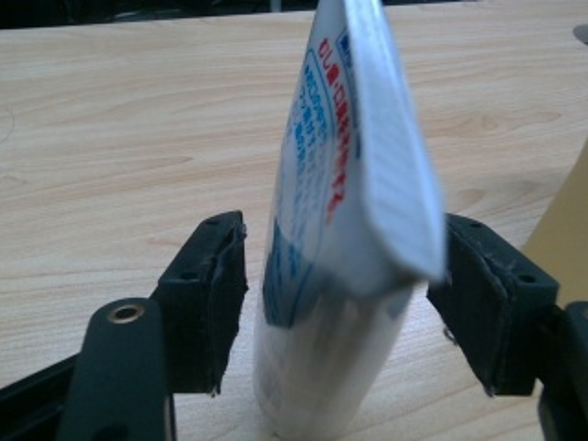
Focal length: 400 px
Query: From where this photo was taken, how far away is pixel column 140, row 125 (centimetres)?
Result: 26.0
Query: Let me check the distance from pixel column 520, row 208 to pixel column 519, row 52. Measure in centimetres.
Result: 18.3
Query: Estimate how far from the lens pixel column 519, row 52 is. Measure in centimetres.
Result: 33.3
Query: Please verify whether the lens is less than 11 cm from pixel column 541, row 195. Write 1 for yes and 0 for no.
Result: 0
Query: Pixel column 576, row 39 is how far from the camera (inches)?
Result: 13.9
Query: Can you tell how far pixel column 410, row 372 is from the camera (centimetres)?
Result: 16.9
